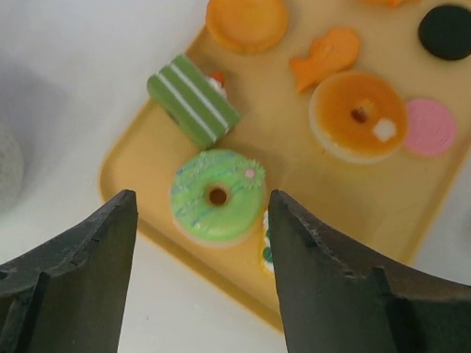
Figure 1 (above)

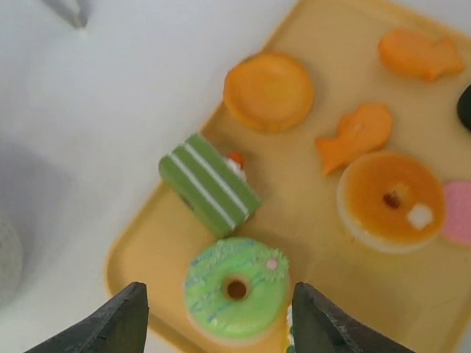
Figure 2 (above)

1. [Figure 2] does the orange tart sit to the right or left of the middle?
right
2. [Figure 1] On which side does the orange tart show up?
right
